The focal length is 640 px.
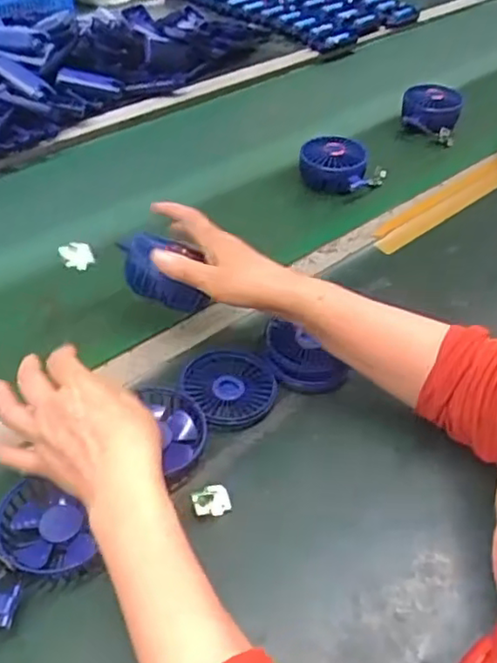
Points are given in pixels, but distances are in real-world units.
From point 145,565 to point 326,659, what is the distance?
15.5 centimetres

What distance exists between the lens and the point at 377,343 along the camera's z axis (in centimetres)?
53.9

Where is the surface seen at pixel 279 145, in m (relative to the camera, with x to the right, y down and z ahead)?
(0.053, -0.304, 1.088)

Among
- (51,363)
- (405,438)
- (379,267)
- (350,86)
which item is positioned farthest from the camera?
(350,86)

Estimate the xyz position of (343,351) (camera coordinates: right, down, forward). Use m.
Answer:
(0.082, 0.018, 0.546)

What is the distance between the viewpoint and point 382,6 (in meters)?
1.343

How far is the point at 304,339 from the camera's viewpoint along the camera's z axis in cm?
60.9

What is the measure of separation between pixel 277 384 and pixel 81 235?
36.0 centimetres

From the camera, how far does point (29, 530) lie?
470 millimetres

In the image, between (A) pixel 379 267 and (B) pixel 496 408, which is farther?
(A) pixel 379 267

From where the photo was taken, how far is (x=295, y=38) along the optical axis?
120.9cm

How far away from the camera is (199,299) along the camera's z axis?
594 millimetres

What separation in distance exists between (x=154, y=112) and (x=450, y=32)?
635 millimetres

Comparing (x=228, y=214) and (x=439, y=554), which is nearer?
(x=439, y=554)

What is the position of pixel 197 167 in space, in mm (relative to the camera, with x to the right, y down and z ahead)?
(-75, -243, 996)

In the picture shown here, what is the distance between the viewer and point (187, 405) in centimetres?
55.7

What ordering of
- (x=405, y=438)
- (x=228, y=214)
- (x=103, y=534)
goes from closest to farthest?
(x=103, y=534) → (x=405, y=438) → (x=228, y=214)

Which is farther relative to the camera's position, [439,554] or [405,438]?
[405,438]

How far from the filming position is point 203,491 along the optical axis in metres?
0.502

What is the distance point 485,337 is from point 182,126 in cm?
66.6

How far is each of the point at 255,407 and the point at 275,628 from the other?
199mm

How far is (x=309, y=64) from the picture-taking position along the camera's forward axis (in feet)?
3.848

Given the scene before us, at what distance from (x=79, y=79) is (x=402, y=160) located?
0.472 m
